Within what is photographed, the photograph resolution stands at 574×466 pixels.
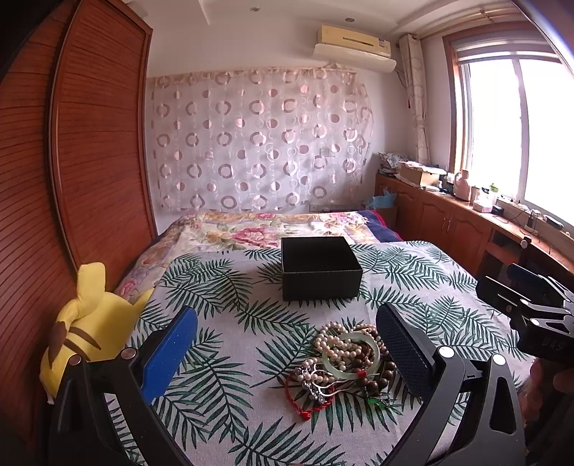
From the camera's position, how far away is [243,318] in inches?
12.56

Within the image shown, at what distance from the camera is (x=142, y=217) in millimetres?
1107

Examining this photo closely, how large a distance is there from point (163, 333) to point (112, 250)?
1.046 m

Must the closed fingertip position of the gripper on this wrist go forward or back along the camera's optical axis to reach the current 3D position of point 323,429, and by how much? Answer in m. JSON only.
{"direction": "forward", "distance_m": 0.034}

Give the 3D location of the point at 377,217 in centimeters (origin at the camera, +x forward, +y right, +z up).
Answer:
(155.6, 68.5, 20.2)

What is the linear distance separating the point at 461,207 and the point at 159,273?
1796mm

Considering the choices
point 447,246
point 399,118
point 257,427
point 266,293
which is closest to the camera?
point 257,427

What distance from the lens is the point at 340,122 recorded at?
1.954 m

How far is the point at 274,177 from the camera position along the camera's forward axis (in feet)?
7.053

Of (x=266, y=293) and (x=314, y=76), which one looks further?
(x=314, y=76)

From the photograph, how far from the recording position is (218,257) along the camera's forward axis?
0.486 metres

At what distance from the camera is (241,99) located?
5.757 ft

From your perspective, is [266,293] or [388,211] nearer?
[266,293]

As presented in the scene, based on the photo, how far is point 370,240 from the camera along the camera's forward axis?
125.0cm

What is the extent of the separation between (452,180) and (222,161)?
7.133 ft

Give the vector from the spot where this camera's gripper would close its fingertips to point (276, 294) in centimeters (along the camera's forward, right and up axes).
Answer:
(24.1, -1.7, -5.1)

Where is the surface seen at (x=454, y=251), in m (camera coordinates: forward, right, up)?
(1.251, 1.210, -0.055)

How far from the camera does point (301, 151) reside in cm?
206.4

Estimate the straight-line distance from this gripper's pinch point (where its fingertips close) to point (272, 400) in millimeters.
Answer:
155

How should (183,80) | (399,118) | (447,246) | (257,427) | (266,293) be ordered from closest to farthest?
(257,427) → (266,293) → (447,246) → (183,80) → (399,118)

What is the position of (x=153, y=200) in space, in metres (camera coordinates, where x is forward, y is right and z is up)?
(2.023, -1.432, 0.468)

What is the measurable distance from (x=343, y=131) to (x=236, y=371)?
2.287 metres

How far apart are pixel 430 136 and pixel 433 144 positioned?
97 mm

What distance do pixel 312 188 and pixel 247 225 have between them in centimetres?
107.7

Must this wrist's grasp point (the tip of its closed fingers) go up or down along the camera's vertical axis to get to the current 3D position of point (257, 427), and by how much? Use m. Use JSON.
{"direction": "down", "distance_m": 0.154}

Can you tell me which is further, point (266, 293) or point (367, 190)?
point (367, 190)

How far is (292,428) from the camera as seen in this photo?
0.548 feet
